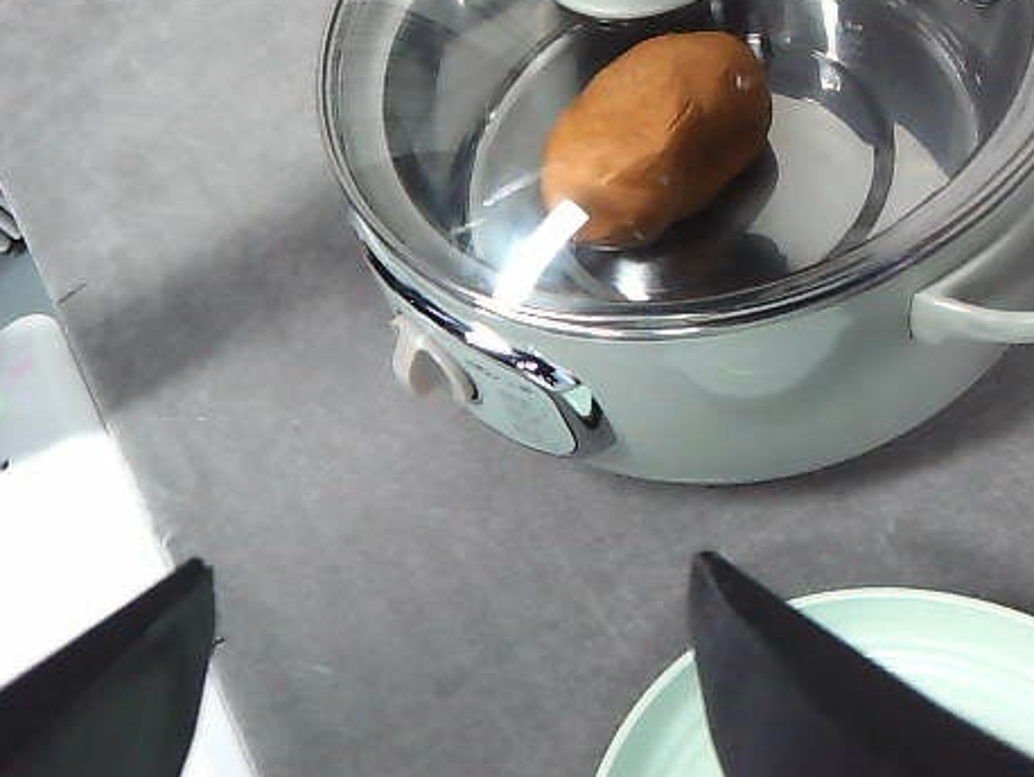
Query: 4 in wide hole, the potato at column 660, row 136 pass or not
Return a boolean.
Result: True
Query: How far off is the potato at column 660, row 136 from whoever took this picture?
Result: 13.6 in
